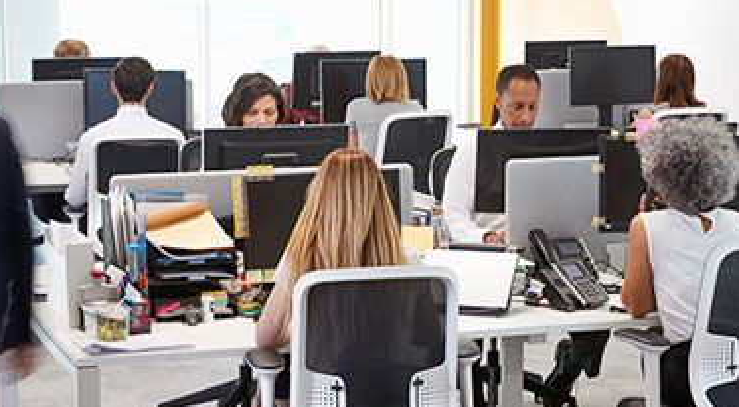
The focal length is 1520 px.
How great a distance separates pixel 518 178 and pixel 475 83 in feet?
26.2

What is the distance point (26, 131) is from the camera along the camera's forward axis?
797 centimetres

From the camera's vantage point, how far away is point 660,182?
4.59 m

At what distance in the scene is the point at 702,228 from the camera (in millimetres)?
4554

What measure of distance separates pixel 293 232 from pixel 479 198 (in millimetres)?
1167

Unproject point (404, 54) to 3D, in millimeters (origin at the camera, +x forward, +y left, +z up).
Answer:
(13078, -297, 1282)

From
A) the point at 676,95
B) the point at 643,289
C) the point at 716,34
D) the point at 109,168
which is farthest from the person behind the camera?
the point at 716,34

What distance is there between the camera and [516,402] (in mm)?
4688

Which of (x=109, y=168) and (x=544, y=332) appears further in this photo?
(x=109, y=168)

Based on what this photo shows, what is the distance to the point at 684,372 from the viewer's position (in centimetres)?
448

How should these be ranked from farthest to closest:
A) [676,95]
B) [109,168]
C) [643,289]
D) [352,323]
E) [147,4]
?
1. [147,4]
2. [676,95]
3. [109,168]
4. [643,289]
5. [352,323]

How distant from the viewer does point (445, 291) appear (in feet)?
12.9

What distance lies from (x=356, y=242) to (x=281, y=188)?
0.80m

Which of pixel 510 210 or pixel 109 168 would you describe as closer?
pixel 510 210

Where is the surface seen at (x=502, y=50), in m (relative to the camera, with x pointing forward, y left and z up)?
(13.04, -1.14, 1.31)

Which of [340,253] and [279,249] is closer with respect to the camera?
[340,253]

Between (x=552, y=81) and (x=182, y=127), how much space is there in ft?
7.58

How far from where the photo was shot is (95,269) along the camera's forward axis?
4716 mm

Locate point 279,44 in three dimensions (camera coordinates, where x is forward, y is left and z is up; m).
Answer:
(12.54, 0.74, 1.31)

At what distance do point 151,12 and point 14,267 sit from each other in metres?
8.65

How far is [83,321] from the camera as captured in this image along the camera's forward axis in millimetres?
4550

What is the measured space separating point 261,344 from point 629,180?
5.34 ft

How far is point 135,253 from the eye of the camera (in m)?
4.64
